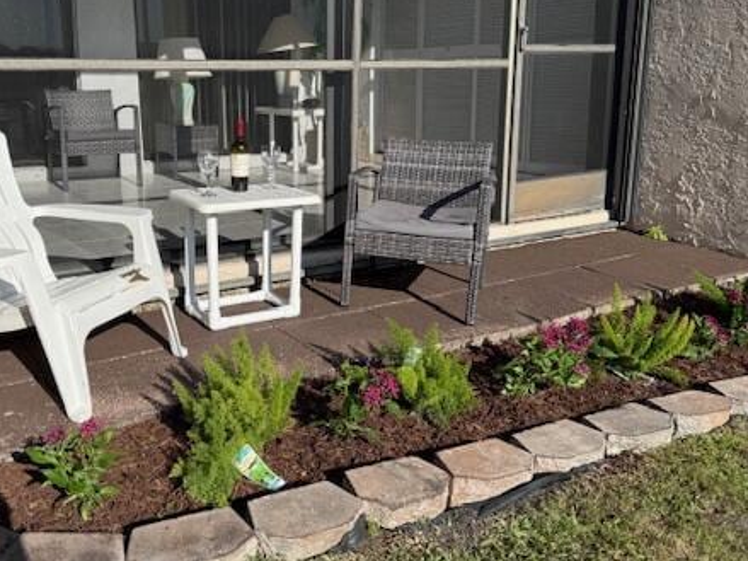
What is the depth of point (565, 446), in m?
2.211
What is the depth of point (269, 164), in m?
4.029
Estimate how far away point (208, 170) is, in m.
3.240
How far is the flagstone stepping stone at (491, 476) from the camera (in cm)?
207.6
